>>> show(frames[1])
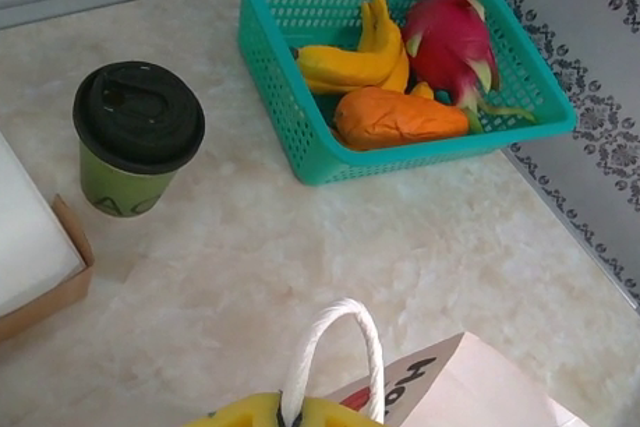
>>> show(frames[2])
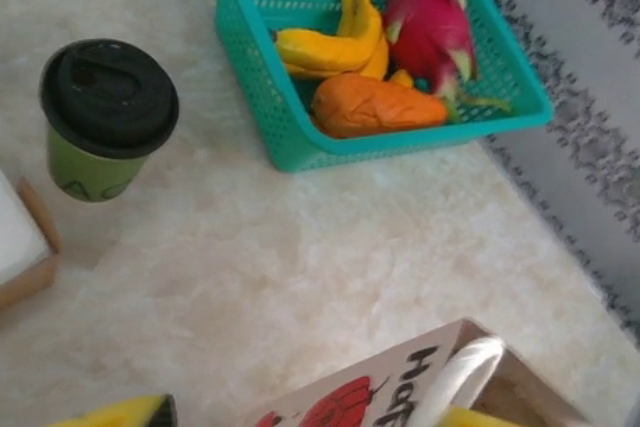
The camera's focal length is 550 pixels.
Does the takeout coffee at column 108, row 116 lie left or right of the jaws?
left

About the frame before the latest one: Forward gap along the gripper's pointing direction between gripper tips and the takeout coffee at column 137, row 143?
The takeout coffee at column 137, row 143 is 10.6 inches ahead.

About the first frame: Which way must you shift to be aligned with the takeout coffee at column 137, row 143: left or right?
That's left.

